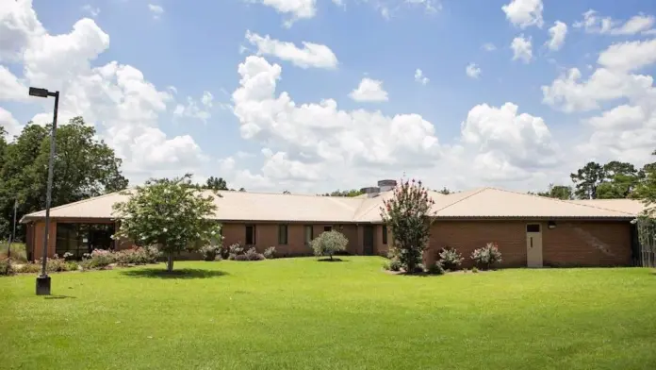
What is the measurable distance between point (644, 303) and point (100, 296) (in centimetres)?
1502

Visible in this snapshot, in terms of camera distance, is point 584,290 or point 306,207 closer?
point 584,290

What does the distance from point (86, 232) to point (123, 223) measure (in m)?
8.50

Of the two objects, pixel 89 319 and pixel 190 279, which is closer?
pixel 89 319

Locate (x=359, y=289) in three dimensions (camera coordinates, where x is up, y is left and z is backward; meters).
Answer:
(-3.58, -1.08, -17.92)

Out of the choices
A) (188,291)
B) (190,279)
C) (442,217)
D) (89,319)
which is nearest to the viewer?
(89,319)

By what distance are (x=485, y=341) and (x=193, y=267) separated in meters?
19.6

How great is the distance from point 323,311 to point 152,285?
830 centimetres

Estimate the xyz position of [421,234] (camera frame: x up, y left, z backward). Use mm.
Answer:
(-2300, -4358, -24250)

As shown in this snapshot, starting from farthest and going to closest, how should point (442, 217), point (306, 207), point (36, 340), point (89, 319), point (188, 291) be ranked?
point (306, 207), point (442, 217), point (188, 291), point (89, 319), point (36, 340)

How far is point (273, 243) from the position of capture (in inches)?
1425

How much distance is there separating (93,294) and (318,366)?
10.5 meters

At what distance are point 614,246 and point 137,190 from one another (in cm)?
2435

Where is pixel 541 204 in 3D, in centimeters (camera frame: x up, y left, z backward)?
(-108, -1195, -2922)

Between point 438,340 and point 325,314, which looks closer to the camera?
point 438,340

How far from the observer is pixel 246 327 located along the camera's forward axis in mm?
10844

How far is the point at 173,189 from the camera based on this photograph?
937 inches

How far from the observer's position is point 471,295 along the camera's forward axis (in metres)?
15.9

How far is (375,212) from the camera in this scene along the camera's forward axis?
125 feet

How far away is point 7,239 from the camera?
49.9m

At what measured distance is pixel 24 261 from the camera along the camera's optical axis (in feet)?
92.4

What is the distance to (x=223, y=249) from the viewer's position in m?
33.5

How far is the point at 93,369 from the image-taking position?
25.2 feet
